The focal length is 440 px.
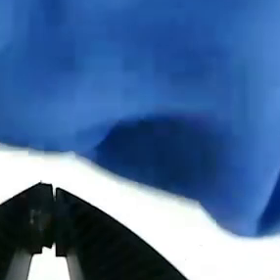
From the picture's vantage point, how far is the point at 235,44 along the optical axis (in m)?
0.133

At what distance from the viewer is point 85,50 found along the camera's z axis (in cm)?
13.1

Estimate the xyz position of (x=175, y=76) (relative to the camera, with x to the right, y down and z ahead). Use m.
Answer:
(0.011, -0.019, 0.138)

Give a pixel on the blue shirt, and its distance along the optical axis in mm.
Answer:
[134,29], 130 mm

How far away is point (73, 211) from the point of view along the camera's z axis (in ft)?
0.396

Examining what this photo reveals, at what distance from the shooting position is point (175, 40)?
5.22 inches

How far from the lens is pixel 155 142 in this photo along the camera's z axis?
0.508 ft

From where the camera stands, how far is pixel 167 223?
187 millimetres

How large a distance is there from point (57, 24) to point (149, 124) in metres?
0.045

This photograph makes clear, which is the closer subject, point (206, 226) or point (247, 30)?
point (247, 30)

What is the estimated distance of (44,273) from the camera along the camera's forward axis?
19.5 cm

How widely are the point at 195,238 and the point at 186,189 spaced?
0.038 metres

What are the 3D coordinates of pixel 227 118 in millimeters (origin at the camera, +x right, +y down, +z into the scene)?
(27, -7, 146)

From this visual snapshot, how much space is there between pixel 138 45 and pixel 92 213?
0.051 metres

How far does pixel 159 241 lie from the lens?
7.61 inches

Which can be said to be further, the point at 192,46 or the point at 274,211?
the point at 274,211

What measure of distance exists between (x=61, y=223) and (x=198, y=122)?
2.22 inches
